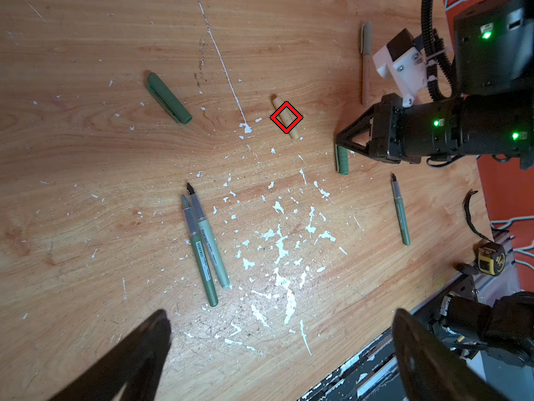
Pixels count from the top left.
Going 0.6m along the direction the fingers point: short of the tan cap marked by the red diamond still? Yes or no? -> No.
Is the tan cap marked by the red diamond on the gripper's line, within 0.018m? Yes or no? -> No.
